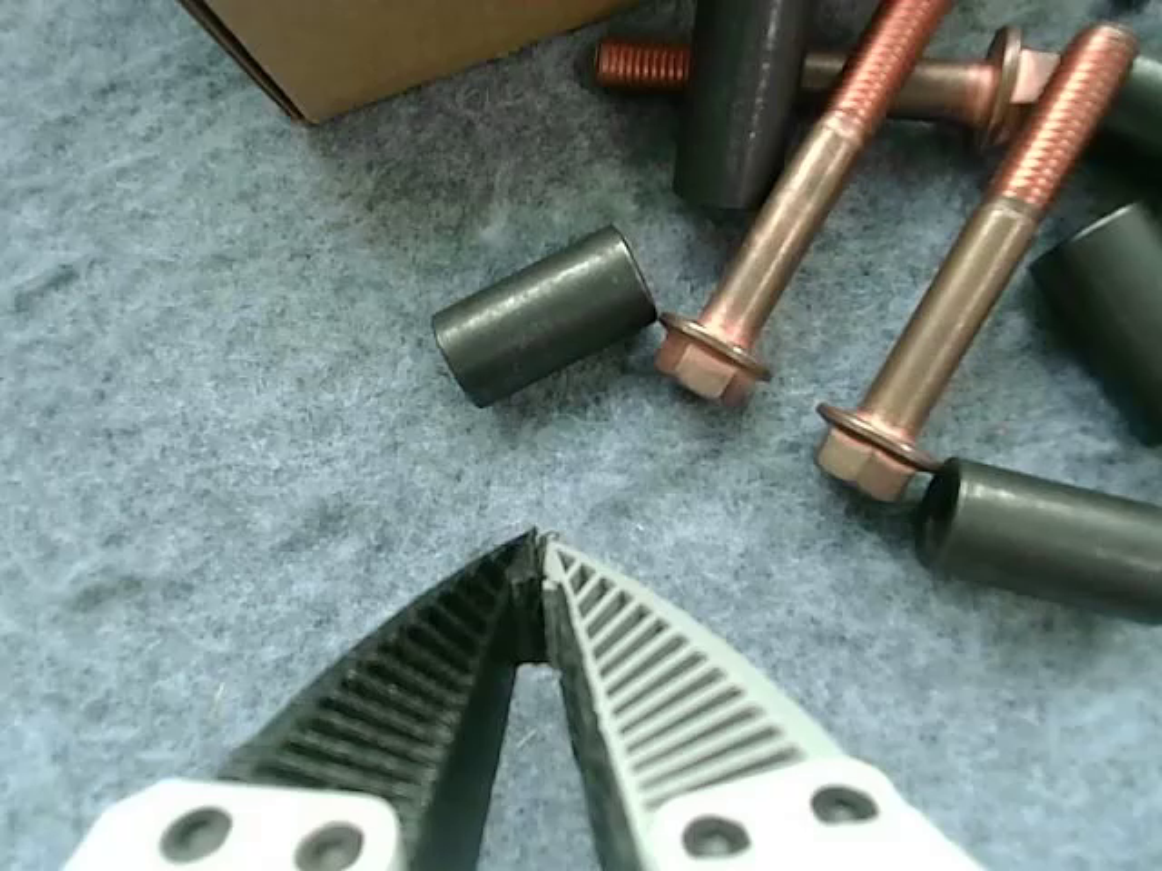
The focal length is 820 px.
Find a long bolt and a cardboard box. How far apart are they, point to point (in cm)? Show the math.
Long bolt: at (868, 452), depth ~ 12.3 cm
Cardboard box: at (324, 58), depth ~ 13.5 cm
Gap across the image ~ 10.7 cm
Depth gap = 13.5 - 12.3 = 1.2 cm
Straight-line distance = sqrt(gap across the image**2 + depth gap**2) = sqrt(10.7**2 + 1.2**2) = 10.8 cm
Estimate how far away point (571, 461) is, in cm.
14.2
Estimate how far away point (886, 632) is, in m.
0.132
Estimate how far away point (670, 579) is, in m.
0.137
